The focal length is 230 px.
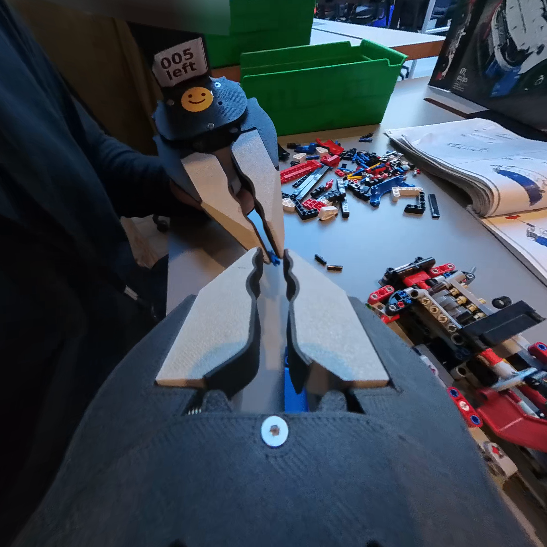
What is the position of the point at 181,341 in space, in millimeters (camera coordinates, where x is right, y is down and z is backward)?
(-30, 22, -75)

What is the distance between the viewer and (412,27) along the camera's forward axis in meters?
2.483

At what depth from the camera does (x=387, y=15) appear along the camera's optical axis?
277.0 centimetres

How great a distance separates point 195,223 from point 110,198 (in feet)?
0.380

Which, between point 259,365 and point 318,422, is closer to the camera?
point 318,422

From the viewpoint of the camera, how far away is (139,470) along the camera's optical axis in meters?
0.044

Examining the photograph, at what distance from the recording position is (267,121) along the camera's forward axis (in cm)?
17.9

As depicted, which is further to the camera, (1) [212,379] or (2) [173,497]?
(1) [212,379]

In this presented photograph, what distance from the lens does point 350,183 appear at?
0.336 metres

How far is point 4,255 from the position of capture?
5.27 inches

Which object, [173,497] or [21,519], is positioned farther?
[21,519]

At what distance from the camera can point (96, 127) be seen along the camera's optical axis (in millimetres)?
301

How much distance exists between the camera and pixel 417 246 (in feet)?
0.853

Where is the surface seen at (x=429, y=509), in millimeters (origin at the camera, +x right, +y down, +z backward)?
(27, 41, -40)

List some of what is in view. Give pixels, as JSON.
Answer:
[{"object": "pale wood-edged table", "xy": [385, 38]}]

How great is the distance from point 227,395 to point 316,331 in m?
0.035

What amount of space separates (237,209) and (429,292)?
6.66 inches

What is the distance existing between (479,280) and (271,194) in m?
0.225
